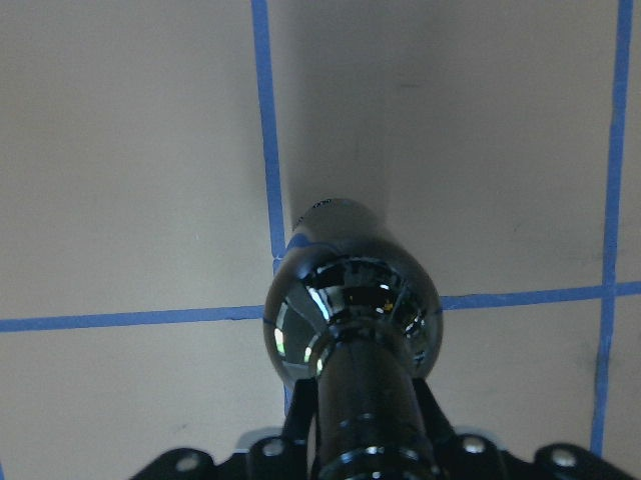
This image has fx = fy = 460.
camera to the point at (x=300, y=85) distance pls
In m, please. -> 0.309 m
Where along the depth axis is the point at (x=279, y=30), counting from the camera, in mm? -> 302 mm
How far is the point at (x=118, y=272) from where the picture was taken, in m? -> 0.333 m
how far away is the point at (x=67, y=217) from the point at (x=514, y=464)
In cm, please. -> 31.8 cm
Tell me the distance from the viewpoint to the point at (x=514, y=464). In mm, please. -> 112 mm
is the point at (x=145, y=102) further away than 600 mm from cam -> No
